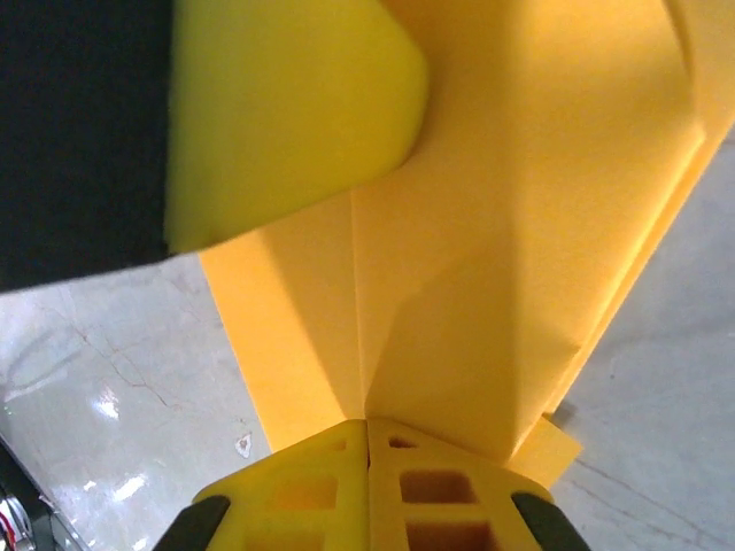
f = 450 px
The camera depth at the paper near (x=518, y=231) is 6 centimetres.
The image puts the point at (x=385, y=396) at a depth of 8 centimetres.
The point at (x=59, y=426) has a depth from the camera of 21 centimetres.
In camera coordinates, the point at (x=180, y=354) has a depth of 13 centimetres.
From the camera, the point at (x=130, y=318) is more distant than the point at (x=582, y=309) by 8 centimetres.
